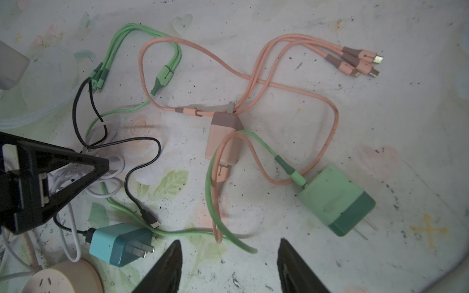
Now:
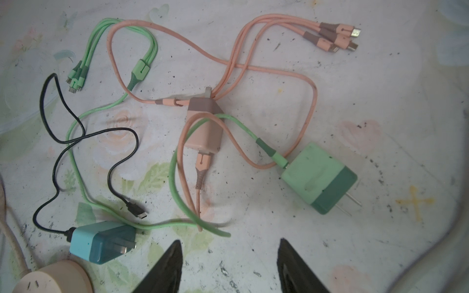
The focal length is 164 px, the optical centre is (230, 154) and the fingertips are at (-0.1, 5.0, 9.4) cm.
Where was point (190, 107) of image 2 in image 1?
[213, 121]
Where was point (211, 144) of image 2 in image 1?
[232, 158]
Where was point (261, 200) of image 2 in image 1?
[276, 216]
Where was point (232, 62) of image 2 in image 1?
[255, 78]
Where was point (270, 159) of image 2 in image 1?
[287, 176]
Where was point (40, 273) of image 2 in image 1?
[53, 270]
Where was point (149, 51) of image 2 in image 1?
[173, 58]
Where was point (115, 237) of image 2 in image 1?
[135, 240]
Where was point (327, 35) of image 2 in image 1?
[349, 60]
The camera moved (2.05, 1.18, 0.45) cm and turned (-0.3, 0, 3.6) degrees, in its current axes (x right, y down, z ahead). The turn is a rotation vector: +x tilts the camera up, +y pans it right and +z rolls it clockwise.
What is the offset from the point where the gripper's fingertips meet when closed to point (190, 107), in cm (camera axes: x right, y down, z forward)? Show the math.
Same point in image 1: (213, 121)
Lens distortion: small
With the camera's turn undone = (213, 121) rotated by (0.3, 0, -3.6) degrees = (211, 121)
Disparity in x = 211 - 190 = 21 px
Pixels from centre = 211 - 230 = -19 px
Depth = (focal length × move right - pixels from centre × move ahead) / disparity = (164 × 2.05 - (-19) × 0.45) / 21 = (336.2 - (-8.55)) / 21 = 344.75 / 21 = 16.4 cm
Right of the camera ≈ -4.0 cm
Down from the camera ≈ -4.4 cm
From the fingertips = (right, down, depth) - fingertips = (-4.0, -4.4, 16.4) - (-0.1, 5.0, 9.4) = (-3.9, -9.4, 7.0) cm
Between the fingers? no
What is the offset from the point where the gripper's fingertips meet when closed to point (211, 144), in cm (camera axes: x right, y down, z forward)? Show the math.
Same point in image 1: (232, 158)
Lens distortion: small
With the camera's turn undone = (232, 158) rotated by (0.3, 0, -3.6) degrees = (232, 157)
Disparity in x = 232 - 211 = 21 px
Pixels from centre = 232 - 230 = 2 px
Depth = (focal length × move right - pixels from centre × move ahead) / disparity = (164 × 2.05 - 2 × 0.45) / 21 = (336.2 - 0.9) / 21 = 335.3 / 21 = 16.0 cm
Right of the camera = (x - centre x) × depth / focal length = (211 - 230) × 16.0 / 164 = -1.9 cm
Down from the camera = (y - centre y) × depth / focal length = (144 - 154) × 16.0 / 164 = -1.0 cm
From the fingertips = (right, down, depth) - fingertips = (-1.9, -1.0, 16.0) - (-0.1, 5.0, 9.4) = (-1.8, -6.0, 6.6) cm
Between the fingers? no
